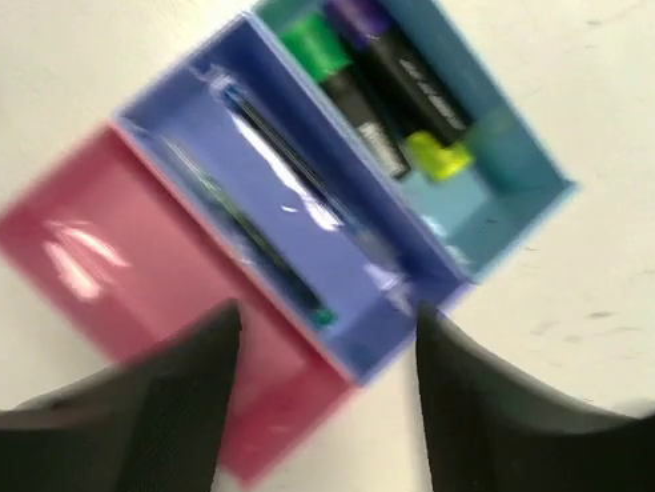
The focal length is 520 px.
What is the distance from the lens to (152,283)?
30.1 cm

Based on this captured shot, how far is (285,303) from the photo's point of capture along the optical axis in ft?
0.799

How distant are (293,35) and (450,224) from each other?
145 mm

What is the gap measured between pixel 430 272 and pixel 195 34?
19.0cm

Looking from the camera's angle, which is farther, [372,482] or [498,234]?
[372,482]

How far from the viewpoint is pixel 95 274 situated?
0.294m

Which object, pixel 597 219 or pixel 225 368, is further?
pixel 597 219

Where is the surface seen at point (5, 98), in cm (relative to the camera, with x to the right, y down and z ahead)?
(-17.3, -8.0, 28.6)

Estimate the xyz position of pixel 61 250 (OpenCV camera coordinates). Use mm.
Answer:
(-144, 2, 287)

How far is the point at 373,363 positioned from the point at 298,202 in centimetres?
10.6

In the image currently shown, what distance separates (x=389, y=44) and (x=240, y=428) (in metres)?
0.228

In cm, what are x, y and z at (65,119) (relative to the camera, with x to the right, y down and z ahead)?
(-14.3, -6.9, 29.1)

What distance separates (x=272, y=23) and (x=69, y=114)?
0.122m

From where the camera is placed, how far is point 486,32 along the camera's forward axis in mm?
320

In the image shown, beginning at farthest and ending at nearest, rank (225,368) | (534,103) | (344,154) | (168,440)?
(534,103)
(344,154)
(225,368)
(168,440)

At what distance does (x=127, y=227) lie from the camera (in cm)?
29.7

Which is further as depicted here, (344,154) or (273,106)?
(273,106)

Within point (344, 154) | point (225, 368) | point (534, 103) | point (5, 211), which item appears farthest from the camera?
point (534, 103)

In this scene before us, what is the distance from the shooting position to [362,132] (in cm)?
29.6

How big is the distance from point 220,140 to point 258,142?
22mm

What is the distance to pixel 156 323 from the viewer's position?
302mm

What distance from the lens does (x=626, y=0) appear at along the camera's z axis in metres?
0.331

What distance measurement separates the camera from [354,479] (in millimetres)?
331
